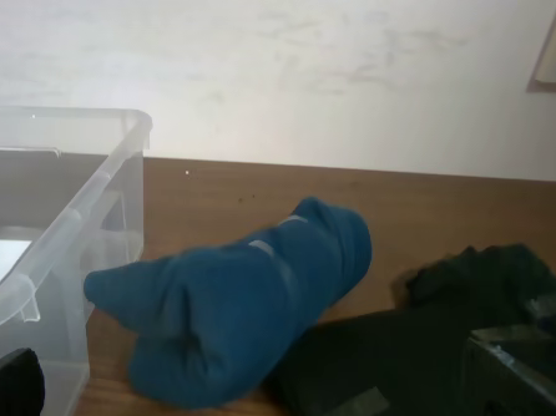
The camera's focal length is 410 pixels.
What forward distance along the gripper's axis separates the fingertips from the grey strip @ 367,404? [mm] roughly 84 mm
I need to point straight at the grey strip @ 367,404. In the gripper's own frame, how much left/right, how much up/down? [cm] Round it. right: 7 cm / down: 11 cm
